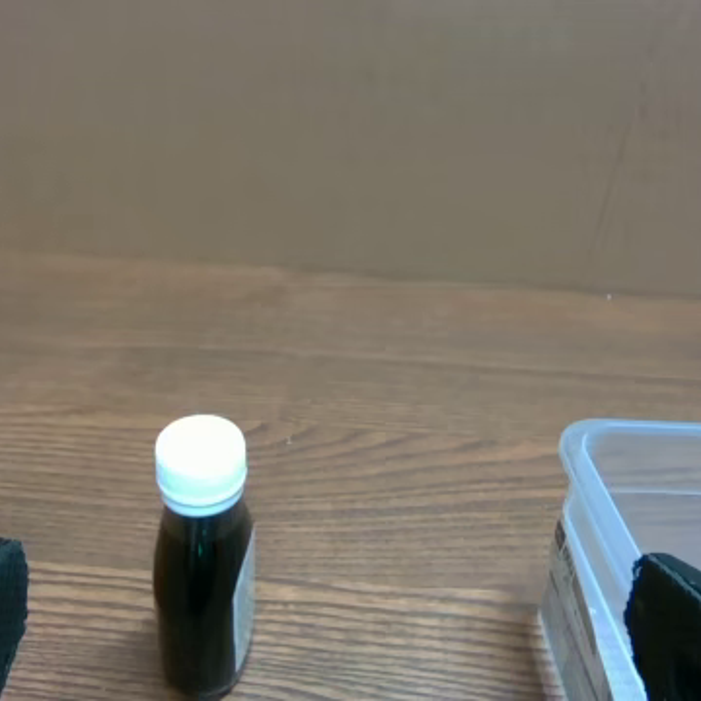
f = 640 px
Hey, can you tell whether the gripper is left or right of the dark bottle in this picture?
Answer: right
Would the fingertips undershoot the level of the dark bottle were the gripper moved 0.034 meters forward along its axis?
Answer: Yes.
